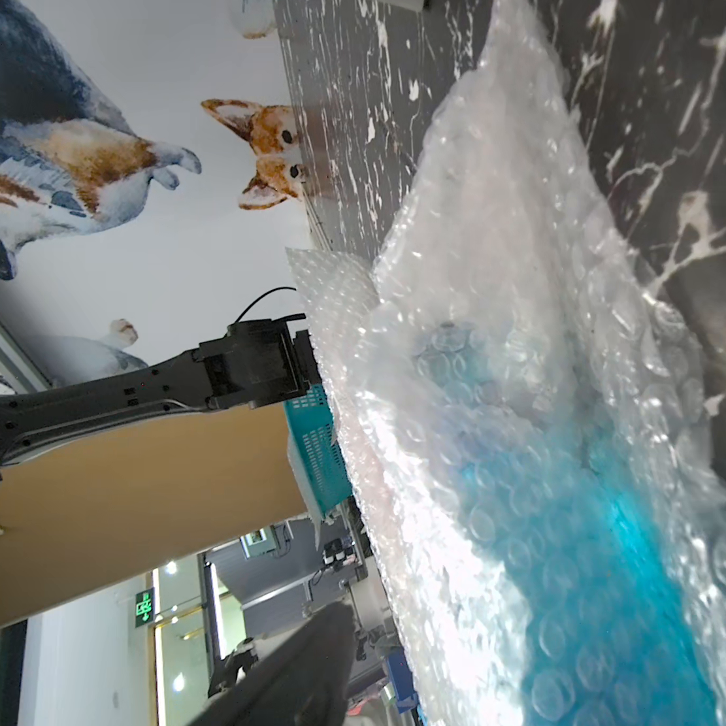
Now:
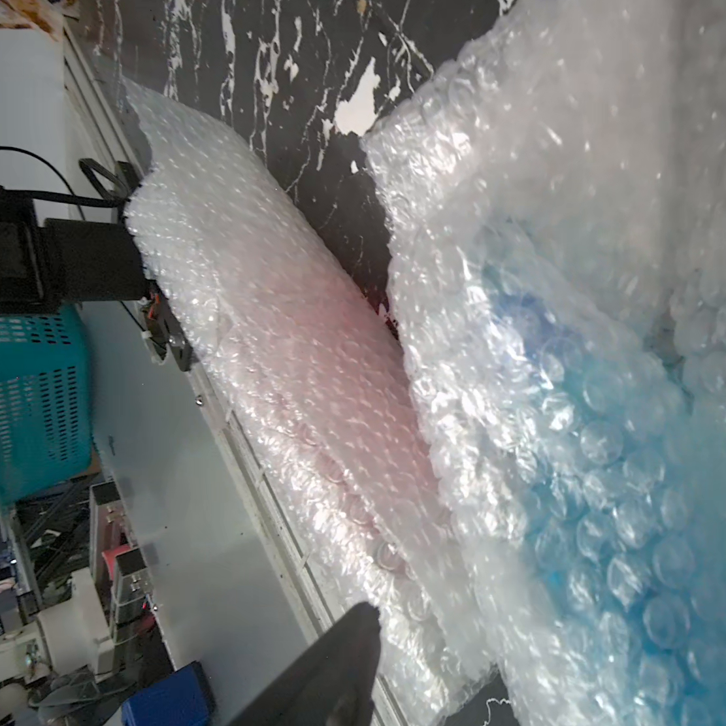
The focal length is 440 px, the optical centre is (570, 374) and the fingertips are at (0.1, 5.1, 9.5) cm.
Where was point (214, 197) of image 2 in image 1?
[333, 321]
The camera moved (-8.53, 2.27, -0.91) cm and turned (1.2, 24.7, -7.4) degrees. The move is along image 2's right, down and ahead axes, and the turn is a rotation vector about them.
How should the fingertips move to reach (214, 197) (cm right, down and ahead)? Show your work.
Match in image 1: (333, 321)
Lens distortion: small
Corrected for the turn = (333, 321) rotated by (-1.2, -24.7, 7.4) degrees = (4, 249)
Shift in x = 4 - 214 = -210 px
Pixels from centre = 4 - 570 = -566 px
Depth = (focal length * move right - pixels from centre * move ahead) / shift = (440 * (-8.53) - (-566) * (-0.91)) / (-210) = (-3753.2 - 515.06) / (-210) = -4268.26 / (-210) = 20.3 cm
Right of the camera: about -16.5 cm
Down from the camera: about -7.6 cm
From the fingertips = (right, down, depth) - fingertips = (-16.5, -7.6, 20.3) - (0.1, 5.1, 9.5) = (-16.6, -12.7, 10.8) cm
Between the fingers? no
